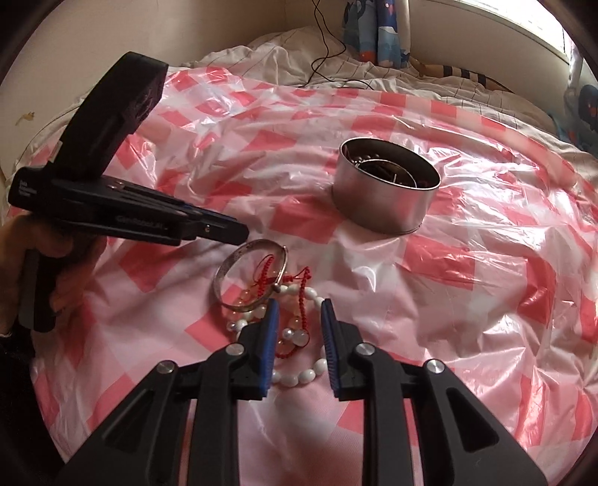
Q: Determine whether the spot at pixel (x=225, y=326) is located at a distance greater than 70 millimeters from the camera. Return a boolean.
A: True
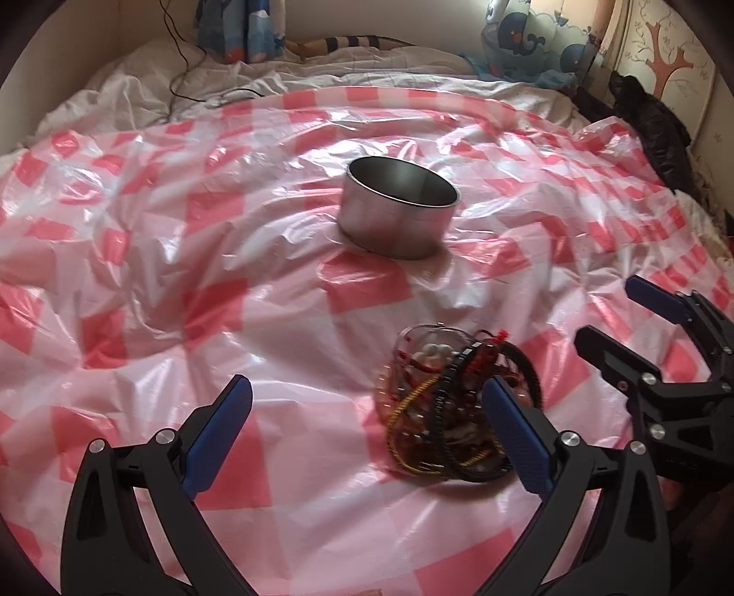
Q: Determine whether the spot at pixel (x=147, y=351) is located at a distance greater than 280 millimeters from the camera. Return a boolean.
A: False
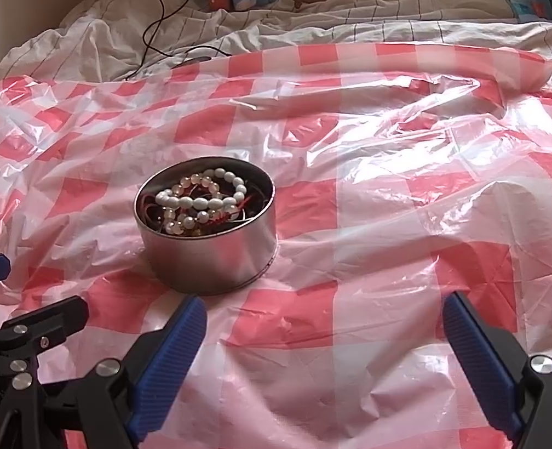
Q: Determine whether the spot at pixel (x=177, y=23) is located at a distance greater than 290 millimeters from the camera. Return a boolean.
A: True
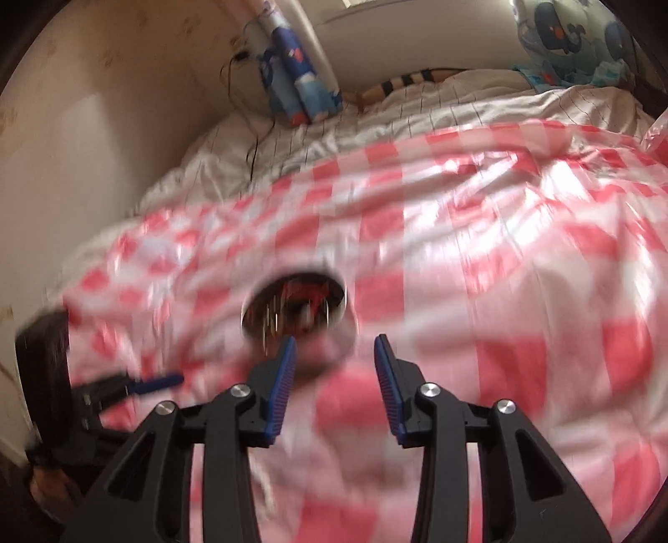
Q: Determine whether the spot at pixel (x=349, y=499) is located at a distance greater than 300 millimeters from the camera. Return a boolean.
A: False
